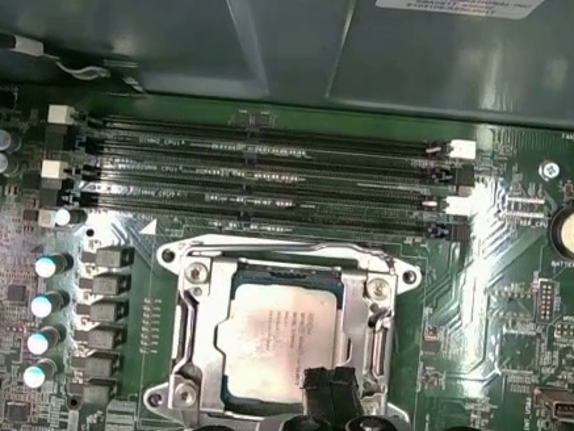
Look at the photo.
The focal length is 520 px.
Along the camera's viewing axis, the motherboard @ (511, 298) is 21 centimetres out.
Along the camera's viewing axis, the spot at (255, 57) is 15 centimetres out.
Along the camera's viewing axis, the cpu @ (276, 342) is 20 centimetres out.
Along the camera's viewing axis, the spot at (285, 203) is 21 centimetres out.
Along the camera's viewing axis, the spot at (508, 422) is 21 centimetres out.
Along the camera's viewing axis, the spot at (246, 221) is 21 centimetres out.
